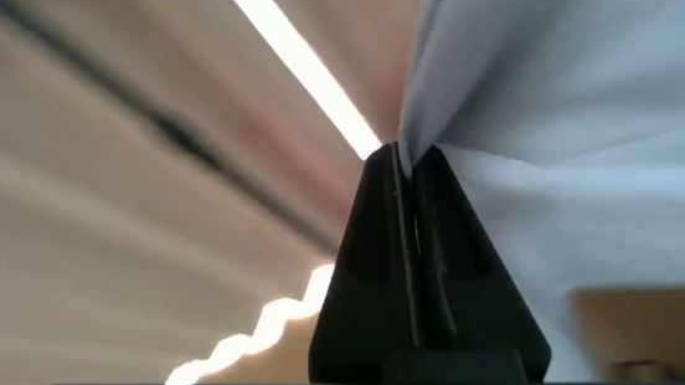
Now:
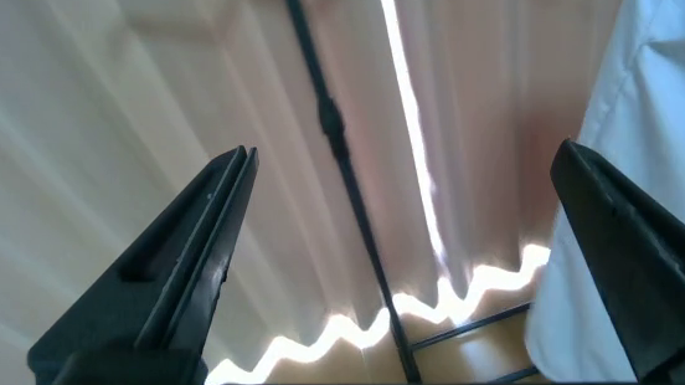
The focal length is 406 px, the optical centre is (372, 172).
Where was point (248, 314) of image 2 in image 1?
[234, 298]
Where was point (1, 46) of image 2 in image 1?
out of view
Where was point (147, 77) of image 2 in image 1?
out of view
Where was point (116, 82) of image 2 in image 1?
out of view
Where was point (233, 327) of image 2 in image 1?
[223, 313]
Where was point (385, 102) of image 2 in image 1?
[268, 64]
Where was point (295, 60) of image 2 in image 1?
[128, 57]
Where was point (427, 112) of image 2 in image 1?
[321, 60]
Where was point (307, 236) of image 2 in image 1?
[254, 218]
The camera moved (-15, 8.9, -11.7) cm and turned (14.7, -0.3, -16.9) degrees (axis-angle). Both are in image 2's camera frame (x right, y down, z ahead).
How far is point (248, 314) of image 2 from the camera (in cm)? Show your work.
Match in image 1: (234, 298)
Lens distortion: small
With the camera's turn undone = (234, 298) rotated by (-14.7, 0.3, 16.9) degrees = (171, 370)
Shift in x = 171 - 248 = -77 px
Pixels from centre = 171 - 372 = -201 px
Depth = (focal length · move right - pixels from centre · move ahead) / shift = (406 · (-15) - (-201) · (-11.7)) / (-77) = (-6090 - 2351.7) / (-77) = -8441.7 / (-77) = 109.6 cm
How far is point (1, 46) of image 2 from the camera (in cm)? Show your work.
Match in image 1: out of view, so can't triangulate
Depth by eye ≈ 57.1 cm
